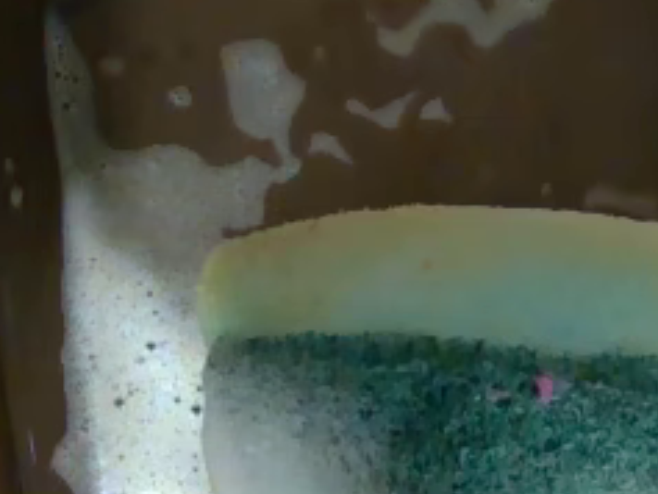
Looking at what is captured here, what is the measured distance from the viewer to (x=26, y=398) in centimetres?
19.8

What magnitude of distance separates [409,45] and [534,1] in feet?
0.087

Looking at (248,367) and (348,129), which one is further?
(348,129)

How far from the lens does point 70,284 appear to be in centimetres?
19.3

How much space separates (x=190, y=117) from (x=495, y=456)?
119 mm

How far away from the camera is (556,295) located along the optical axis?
90mm

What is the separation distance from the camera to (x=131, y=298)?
0.194m

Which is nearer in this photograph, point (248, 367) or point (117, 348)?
point (248, 367)

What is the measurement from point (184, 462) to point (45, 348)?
0.038 meters

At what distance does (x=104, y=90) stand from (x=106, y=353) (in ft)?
0.177

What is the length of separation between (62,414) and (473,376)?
13.4cm

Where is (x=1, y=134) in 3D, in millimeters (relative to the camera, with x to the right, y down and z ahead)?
(-62, -21, 187)

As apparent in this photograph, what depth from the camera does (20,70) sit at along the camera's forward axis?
18.5cm

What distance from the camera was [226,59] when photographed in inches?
7.23

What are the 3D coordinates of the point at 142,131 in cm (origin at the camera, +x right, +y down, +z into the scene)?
(-3.6, -2.2, 18.7)

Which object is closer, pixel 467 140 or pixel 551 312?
pixel 551 312

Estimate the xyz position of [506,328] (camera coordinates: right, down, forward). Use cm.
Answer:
(1.8, 0.8, 8.9)

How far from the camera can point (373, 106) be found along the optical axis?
18.5 cm

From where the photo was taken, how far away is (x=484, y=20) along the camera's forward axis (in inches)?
7.12

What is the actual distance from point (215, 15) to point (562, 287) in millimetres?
113

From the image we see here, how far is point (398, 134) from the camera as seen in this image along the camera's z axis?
0.610 ft
